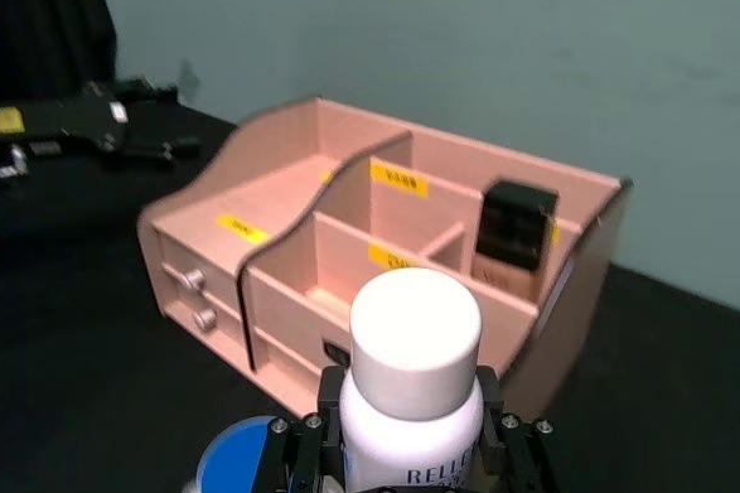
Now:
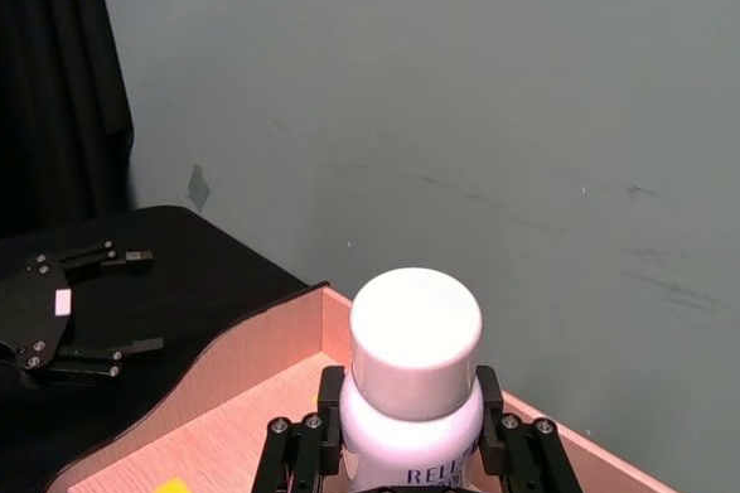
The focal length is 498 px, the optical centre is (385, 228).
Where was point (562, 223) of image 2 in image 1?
[500, 43]
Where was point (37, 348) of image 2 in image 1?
[109, 140]
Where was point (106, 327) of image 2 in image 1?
[132, 182]
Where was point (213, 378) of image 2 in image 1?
[242, 159]
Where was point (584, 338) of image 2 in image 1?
[522, 137]
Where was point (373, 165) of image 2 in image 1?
[347, 25]
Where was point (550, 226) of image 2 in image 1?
[491, 47]
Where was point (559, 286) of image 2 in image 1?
[501, 98]
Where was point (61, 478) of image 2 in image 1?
[147, 213]
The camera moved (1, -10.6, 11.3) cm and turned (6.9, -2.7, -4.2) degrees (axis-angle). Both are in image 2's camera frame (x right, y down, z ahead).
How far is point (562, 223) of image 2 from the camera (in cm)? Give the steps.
In image 1: (500, 43)
Lens distortion: small
Without the rotation = (500, 43) rotated by (-6.9, 2.7, 4.2) degrees = (531, 116)
Parallax in y = 116 - 223 = -107 px
Pixels from centre = 116 - 228 = -112 px
Depth = (focal length * move down - pixels from centre * move ahead) / parallax = (498 * (-10.6) - (-112) * 11.3) / (-107) = (-5278.8 - (-1265.6)) / (-107) = -4013.2 / (-107) = 37.5 cm
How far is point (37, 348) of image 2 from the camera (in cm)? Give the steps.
In image 1: (109, 140)
Lens distortion: small
Without the rotation = (109, 140) rotated by (-6.9, 2.7, 4.2) degrees = (148, 184)
Parallax in y = 184 - 348 = -164 px
Pixels from centre = 184 - 228 = -44 px
Depth = (focal length * move down - pixels from centre * move ahead) / parallax = (498 * (-10.6) - (-44) * 11.3) / (-164) = (-5278.8 - (-497.2)) / (-164) = -4781.6 / (-164) = 29.2 cm
